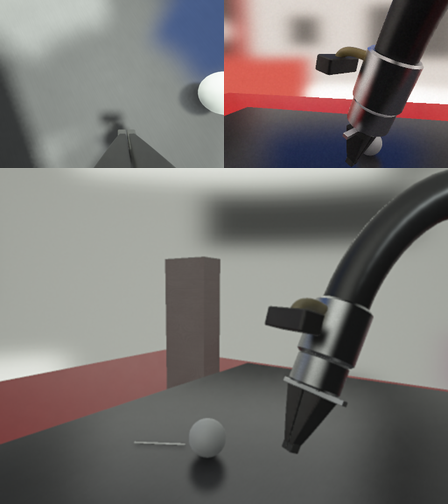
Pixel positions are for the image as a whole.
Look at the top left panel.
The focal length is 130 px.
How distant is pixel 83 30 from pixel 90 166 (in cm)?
21.1

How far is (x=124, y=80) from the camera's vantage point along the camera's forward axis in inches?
8.33

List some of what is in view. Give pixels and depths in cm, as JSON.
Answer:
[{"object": "ball", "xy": [213, 92], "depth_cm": 16.4}]

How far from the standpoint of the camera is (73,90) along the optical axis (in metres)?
0.207

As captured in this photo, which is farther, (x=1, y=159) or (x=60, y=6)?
(x=60, y=6)

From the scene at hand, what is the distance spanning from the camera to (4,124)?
194 mm

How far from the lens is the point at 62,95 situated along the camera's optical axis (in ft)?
0.673

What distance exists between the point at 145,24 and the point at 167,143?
0.194 m

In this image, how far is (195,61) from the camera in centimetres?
22.0

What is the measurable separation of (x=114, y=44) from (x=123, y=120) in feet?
0.412

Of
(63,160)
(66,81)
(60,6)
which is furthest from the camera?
(60,6)

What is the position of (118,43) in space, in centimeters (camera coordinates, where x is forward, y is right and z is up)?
(22.7, 1.0, 6.8)

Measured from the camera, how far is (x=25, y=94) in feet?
0.674

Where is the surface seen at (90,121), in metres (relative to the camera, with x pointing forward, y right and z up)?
(0.196, -0.031, -0.055)

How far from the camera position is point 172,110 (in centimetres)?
20.1

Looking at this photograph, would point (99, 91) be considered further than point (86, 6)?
No

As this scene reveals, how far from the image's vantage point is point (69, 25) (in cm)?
23.5

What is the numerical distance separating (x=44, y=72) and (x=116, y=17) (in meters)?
0.154
